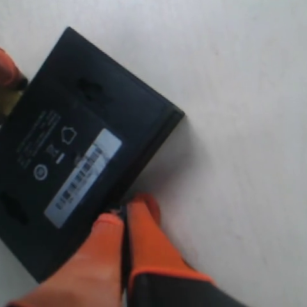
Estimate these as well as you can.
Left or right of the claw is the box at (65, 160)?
I'm going with left.
